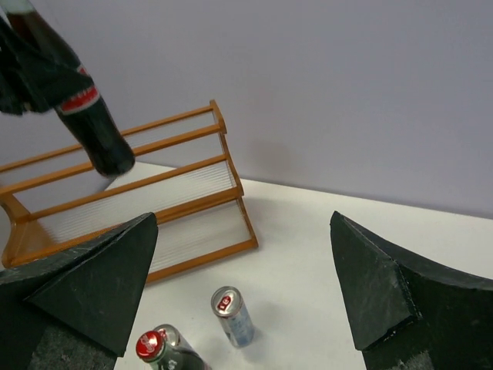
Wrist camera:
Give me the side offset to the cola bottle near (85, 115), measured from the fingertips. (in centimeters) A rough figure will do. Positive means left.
22

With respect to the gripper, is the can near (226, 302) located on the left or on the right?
left

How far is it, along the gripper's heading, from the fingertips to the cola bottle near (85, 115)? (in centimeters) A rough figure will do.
25

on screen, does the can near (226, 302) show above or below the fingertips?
below

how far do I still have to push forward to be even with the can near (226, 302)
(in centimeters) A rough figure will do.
8

